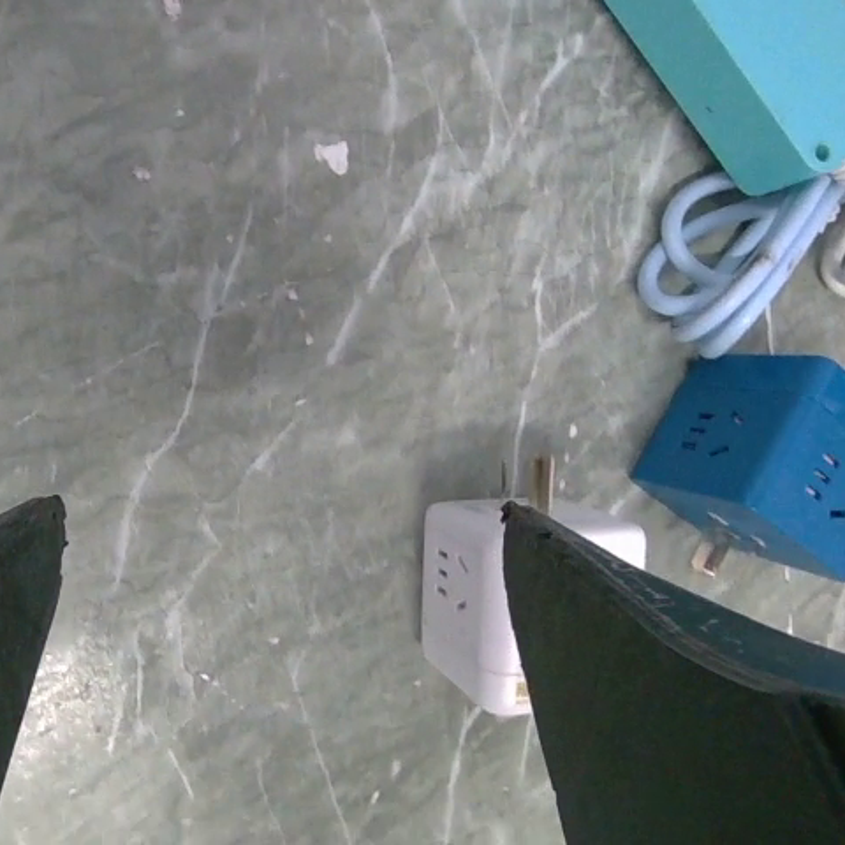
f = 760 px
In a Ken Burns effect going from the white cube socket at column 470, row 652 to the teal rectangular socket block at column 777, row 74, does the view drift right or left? Right
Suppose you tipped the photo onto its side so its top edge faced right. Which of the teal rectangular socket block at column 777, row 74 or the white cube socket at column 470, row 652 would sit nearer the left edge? The white cube socket
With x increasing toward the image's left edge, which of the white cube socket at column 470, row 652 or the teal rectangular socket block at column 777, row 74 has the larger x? The white cube socket
